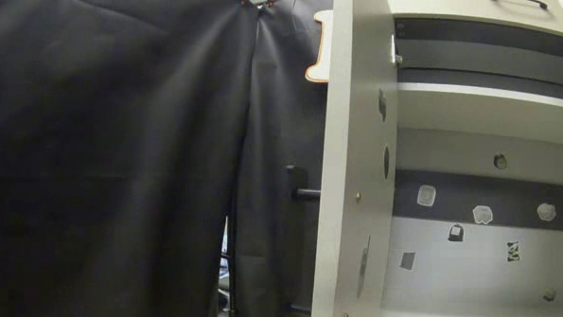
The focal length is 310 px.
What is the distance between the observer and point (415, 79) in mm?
666

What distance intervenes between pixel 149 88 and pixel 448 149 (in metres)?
0.648

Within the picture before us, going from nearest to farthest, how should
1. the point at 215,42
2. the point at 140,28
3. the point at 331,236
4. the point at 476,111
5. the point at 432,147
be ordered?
the point at 331,236, the point at 476,111, the point at 140,28, the point at 432,147, the point at 215,42

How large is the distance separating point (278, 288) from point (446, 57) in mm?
822

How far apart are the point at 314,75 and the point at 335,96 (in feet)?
2.222

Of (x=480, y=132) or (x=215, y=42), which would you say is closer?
(x=480, y=132)

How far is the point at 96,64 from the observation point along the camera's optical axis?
0.444m

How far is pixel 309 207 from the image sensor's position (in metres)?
0.824

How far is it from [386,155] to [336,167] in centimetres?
15.7

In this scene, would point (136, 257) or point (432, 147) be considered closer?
point (136, 257)

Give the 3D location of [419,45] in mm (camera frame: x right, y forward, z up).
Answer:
(263, 533, 275)

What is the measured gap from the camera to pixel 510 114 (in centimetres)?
42.0

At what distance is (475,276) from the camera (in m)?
0.511

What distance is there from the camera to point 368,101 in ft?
0.732

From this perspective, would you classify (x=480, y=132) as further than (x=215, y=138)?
No

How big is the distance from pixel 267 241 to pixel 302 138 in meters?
0.346

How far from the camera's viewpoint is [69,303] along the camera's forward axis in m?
0.364

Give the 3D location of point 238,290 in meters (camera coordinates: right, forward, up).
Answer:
(-0.137, 0.818, -0.442)

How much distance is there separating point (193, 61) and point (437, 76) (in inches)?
22.76

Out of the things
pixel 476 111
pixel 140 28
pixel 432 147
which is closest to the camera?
pixel 476 111

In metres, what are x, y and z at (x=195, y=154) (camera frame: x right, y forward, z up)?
(-0.208, 0.716, 0.017)

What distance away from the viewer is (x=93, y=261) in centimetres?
42.6

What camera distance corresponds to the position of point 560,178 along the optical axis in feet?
1.491
